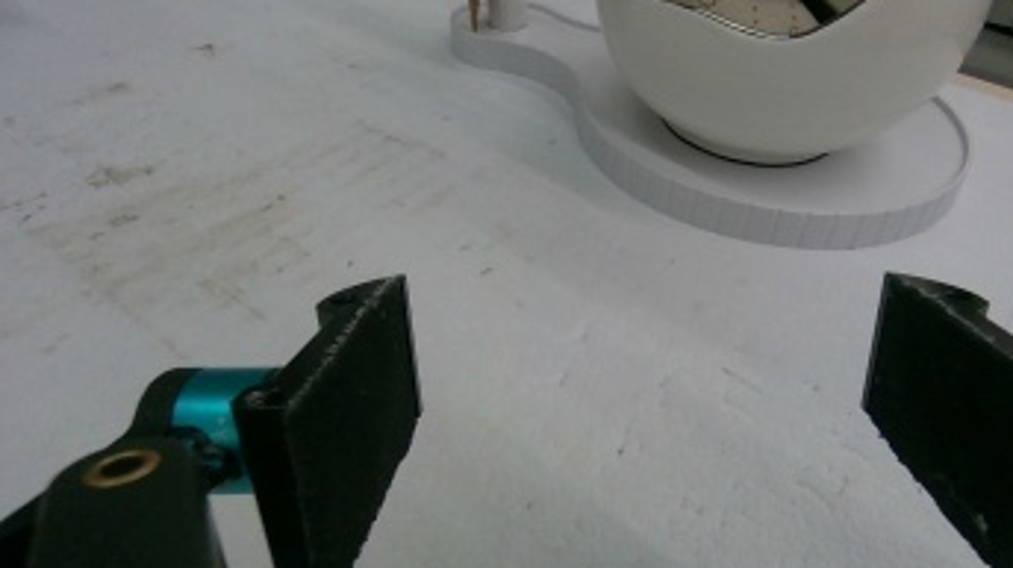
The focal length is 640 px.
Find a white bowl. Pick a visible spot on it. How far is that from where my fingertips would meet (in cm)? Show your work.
Where the fingertips would meet: at (641, 386), depth ≈ 11.2 cm
White bowl: at (773, 101), depth ≈ 20.6 cm
Forward = object depth - fingertip depth = 20.6 - 11.2 = 9.4 cm
Right of the fingertips ≈ 5.0 cm
Down from the fingertips ≈ -8.6 cm
Total distance = sqrt(forward^2 + right^2 + down^2) = sqrt(9.4^2 + 5.0^2 + (-8.6)^2) = 13.7 cm
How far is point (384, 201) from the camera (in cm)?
23.4
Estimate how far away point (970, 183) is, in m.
0.270
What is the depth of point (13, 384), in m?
0.168
